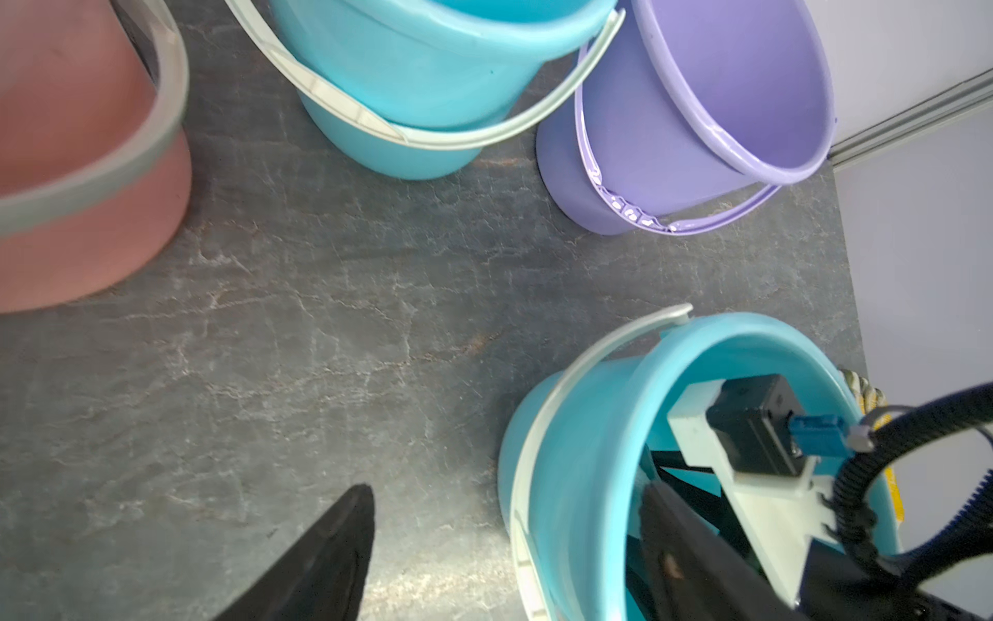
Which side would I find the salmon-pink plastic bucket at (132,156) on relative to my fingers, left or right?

left

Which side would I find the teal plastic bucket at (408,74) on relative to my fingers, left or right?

left

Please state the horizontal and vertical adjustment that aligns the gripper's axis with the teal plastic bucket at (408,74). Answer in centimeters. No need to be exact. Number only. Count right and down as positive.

(-5, -11)

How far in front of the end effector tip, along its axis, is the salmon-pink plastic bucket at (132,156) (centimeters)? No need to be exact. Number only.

8

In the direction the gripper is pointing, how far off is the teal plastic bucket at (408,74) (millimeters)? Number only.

148

